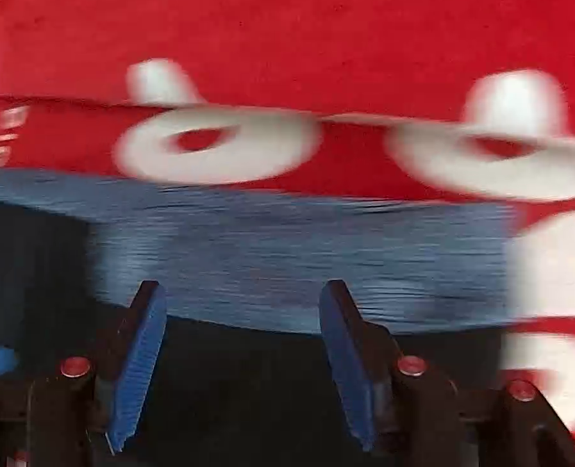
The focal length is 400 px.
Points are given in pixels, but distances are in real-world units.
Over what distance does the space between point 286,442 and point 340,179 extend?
0.472 ft

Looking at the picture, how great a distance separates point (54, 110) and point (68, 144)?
2.05 inches

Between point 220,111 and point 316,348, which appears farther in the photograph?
point 220,111

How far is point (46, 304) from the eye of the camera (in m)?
0.218

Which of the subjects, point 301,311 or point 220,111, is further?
point 220,111

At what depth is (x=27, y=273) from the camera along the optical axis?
0.228 metres

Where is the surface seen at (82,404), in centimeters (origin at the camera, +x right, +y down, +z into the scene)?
(-4.2, 3.8, 7.0)

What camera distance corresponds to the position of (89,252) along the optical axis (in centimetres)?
22.0

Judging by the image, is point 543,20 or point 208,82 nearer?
point 543,20

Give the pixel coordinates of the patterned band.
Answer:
[301, 254]

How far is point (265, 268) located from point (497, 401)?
0.134 m

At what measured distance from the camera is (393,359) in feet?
0.295

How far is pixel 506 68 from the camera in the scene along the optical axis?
0.150m

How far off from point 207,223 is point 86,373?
0.132m

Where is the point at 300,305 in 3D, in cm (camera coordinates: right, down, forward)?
(0.7, 3.5, 19.0)

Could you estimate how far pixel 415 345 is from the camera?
175 millimetres

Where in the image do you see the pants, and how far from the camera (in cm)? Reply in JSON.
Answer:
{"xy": [250, 395], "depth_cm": 18.6}

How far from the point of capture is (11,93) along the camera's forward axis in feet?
0.947

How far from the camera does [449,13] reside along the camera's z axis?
0.461 ft
